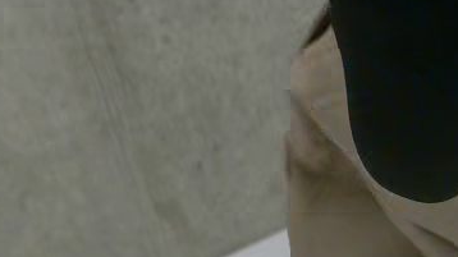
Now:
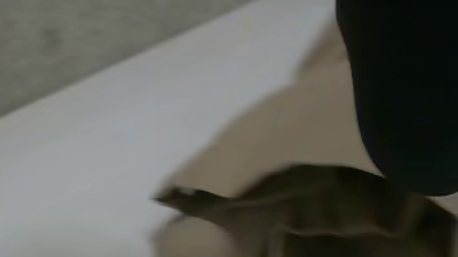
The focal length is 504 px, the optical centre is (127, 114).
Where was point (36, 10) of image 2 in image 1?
[263, 165]
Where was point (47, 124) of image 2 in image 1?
out of view
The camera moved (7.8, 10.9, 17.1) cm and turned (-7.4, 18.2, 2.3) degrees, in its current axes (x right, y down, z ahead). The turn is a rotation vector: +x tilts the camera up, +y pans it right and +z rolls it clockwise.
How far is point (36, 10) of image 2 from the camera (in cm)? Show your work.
Match in image 1: (263, 165)
Lens distortion: small
With the camera's turn undone = (263, 165) rotated by (7.4, -18.2, -2.3) degrees = (100, 96)
Parallax in y = 96 − 10 = 86 px
Pixels from centre = 96 − 114 = -18 px
Depth = (focal length × move down − pixels from centre × move ahead) ÷ parallax = (504 × 10.9 − (-18) × 17.1) ÷ 86 = (5493.6 − (-307.8)) ÷ 86 = 5801.4 ÷ 86 = 67.5 cm
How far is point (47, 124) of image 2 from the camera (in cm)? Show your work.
Match in image 1: out of view, so can't triangulate
Depth by eye ≈ 60.2 cm
